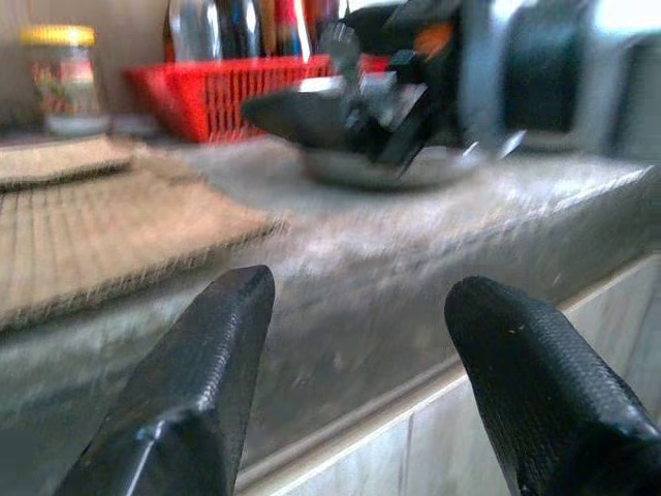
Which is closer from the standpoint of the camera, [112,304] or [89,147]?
[112,304]

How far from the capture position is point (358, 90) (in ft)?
0.778

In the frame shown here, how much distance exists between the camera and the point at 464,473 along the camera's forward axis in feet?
1.007

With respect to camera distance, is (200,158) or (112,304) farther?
(200,158)

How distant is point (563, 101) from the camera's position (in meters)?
0.138

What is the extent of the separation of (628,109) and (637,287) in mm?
342

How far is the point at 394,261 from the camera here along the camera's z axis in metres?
0.194

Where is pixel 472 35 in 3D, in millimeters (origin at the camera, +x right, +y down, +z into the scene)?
(46, -71, 141)

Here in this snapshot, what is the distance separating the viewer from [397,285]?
19.3cm

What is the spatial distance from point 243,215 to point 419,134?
3.99 inches

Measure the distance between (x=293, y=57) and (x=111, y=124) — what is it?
25.1 centimetres

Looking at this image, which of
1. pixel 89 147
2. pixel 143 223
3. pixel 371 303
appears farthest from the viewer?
pixel 89 147

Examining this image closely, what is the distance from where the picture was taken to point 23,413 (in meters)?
0.122

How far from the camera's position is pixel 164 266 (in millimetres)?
164

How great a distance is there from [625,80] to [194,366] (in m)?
0.138

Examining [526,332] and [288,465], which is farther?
[288,465]

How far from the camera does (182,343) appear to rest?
0.065 metres

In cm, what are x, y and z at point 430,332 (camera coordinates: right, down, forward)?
(5.0, 4.5, 22.1)

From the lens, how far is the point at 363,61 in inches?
8.47

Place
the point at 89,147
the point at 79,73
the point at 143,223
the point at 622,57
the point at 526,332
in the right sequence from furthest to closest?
the point at 79,73
the point at 89,147
the point at 143,223
the point at 622,57
the point at 526,332

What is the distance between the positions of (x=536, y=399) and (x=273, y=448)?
15.0cm

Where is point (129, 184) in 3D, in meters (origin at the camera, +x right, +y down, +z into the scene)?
(-0.149, -0.045, 0.304)

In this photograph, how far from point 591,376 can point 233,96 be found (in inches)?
18.45
